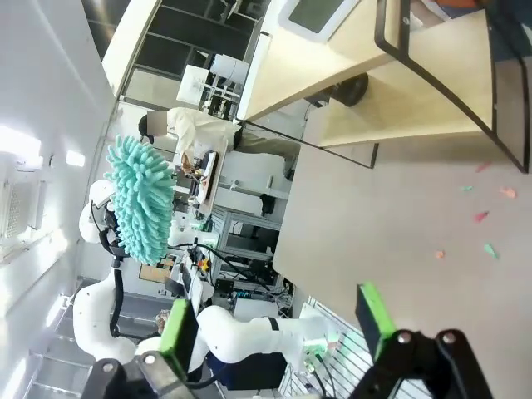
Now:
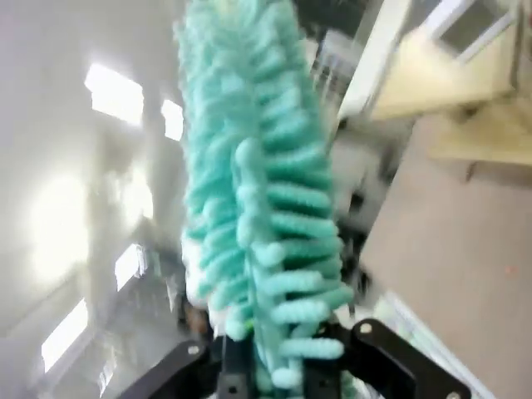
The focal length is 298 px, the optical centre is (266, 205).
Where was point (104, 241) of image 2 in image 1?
[23, 283]
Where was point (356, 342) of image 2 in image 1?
on the gripper
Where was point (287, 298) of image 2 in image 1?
moved
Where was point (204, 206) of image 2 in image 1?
moved
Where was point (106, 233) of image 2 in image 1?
[24, 275]
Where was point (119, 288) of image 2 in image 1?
[49, 330]
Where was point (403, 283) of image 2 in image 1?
[322, 283]
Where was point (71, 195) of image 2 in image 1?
out of view
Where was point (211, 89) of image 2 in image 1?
moved
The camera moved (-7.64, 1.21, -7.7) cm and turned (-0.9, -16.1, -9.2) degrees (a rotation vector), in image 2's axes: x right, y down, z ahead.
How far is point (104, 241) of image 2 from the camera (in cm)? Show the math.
Same point in image 1: (23, 283)
Lens distortion: too large to triangulate
Estimated depth ≈ 311.6 cm
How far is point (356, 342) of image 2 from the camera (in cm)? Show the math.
Same point in image 1: it moves with the camera, so can't triangulate
Estimated depth ≈ 9.7 cm
